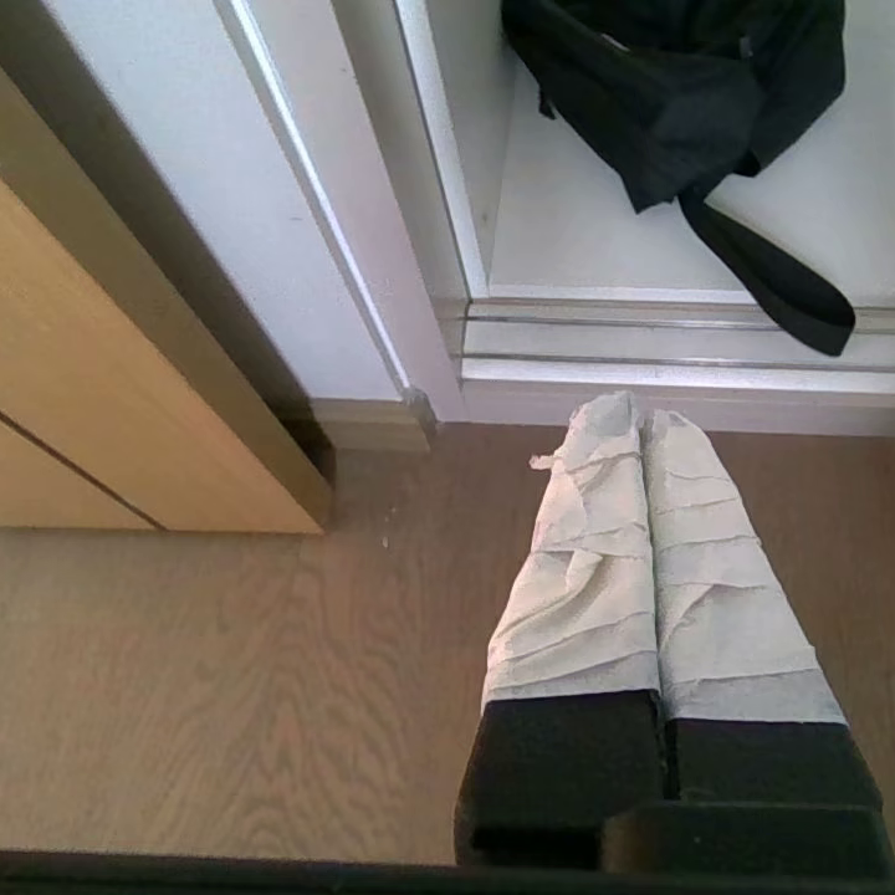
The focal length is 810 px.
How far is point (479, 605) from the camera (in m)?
0.719
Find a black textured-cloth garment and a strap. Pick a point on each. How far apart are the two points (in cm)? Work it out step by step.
Black textured-cloth garment: pixel (689, 82), depth ≈ 71.5 cm
Strap: pixel (799, 300), depth ≈ 73.0 cm
Difference in the image plane ≈ 21.7 cm
Depth difference = 73.0 − 71.5 = 1.5 cm
Total distance = √(difference in the image plane² + depth difference²) = √(21.7² + 1.5²) = 21.8 cm
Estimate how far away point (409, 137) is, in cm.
56.1
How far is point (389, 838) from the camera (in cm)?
64.2
